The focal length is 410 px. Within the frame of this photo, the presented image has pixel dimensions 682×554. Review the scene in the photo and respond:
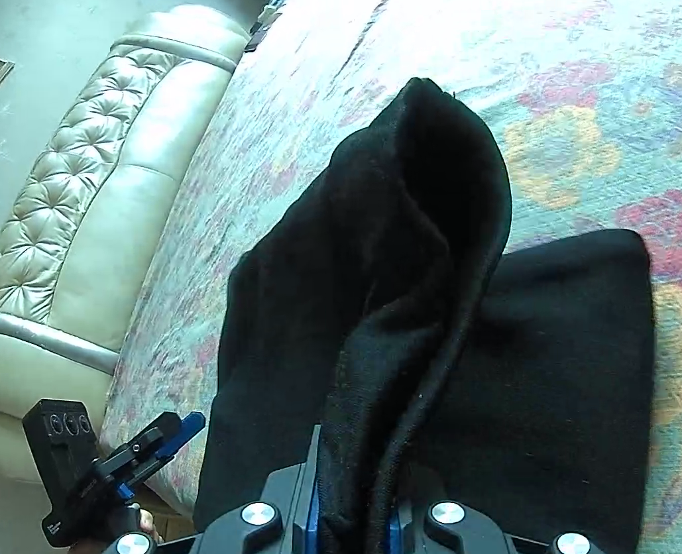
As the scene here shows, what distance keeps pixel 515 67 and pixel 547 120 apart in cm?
8.3

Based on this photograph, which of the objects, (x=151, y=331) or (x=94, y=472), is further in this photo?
(x=151, y=331)

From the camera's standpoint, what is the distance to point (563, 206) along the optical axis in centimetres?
21.0

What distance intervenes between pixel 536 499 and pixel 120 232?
1.458 metres

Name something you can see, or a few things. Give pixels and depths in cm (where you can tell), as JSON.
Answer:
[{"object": "cream tufted headboard", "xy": [88, 222], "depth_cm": 124.4}, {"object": "pants", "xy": [420, 274]}]

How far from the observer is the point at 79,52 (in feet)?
4.986

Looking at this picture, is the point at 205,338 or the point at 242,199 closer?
the point at 205,338

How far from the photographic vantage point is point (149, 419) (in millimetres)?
687

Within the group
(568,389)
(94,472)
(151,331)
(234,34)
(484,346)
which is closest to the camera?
(568,389)

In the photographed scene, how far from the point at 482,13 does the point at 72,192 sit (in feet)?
4.756

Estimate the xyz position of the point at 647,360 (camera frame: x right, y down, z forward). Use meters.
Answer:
(0.116, 0.027, 0.120)

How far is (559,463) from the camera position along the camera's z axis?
118 mm

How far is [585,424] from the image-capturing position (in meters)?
0.118

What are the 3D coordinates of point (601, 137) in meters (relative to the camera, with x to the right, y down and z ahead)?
(0.156, -0.091, 0.203)

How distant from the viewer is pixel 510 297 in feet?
0.524

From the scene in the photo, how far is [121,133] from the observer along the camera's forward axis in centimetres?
139.7

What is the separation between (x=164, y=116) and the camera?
147.4 centimetres

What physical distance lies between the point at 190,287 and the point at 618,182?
2.369 feet
